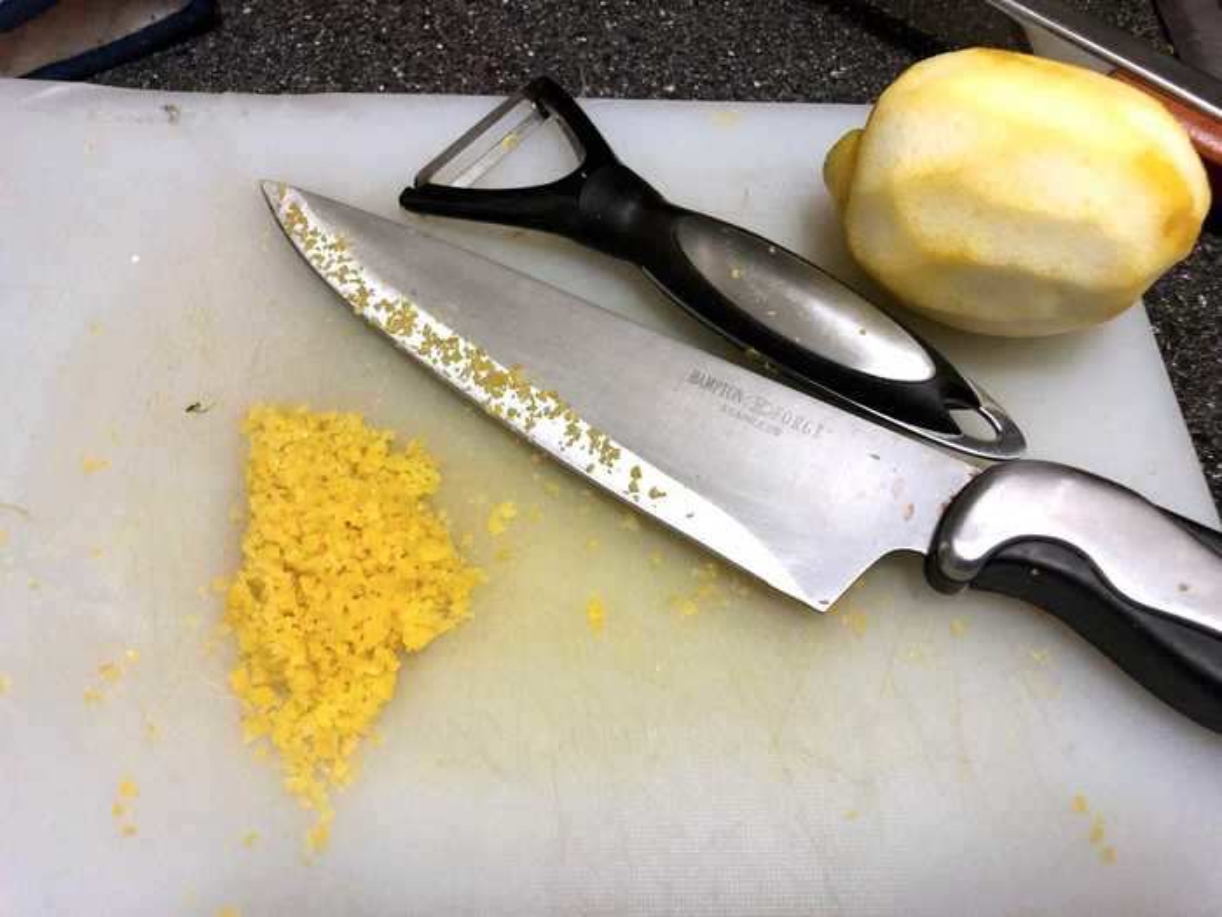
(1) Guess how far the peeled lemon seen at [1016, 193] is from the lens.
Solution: 32.6 centimetres
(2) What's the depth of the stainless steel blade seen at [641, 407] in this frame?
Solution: 35.1 centimetres
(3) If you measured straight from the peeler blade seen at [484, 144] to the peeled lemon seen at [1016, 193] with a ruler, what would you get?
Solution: 14.4 centimetres
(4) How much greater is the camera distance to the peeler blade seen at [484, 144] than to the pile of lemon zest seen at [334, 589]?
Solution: 6.6 centimetres
